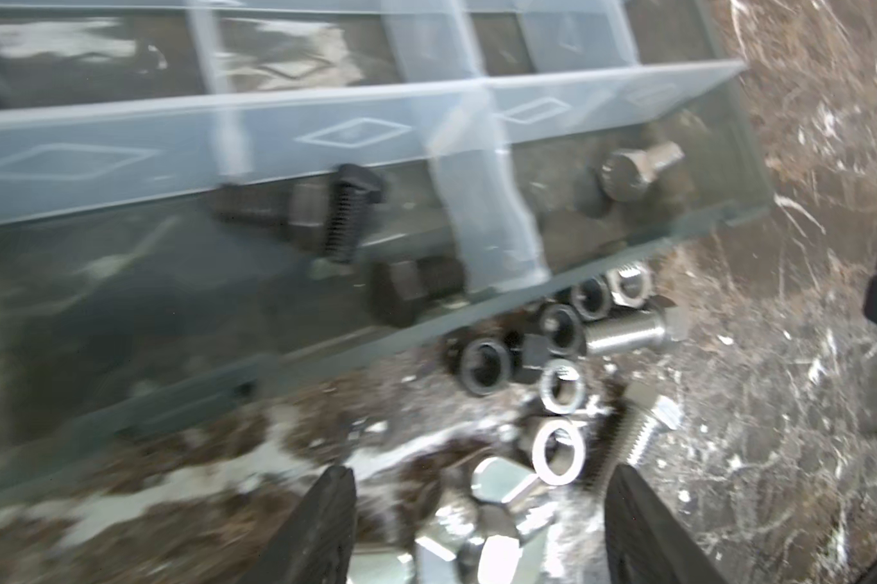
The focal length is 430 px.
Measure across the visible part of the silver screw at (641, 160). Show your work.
Real size ≈ 4.0 cm
Edge pixels: (605, 193), (661, 143)
Size in the image = √((661 − 605)² + (193 − 143)²) = 75 px
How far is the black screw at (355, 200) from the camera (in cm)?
14.3
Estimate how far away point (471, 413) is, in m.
0.173
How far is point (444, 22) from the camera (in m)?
0.146
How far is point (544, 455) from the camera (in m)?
0.180
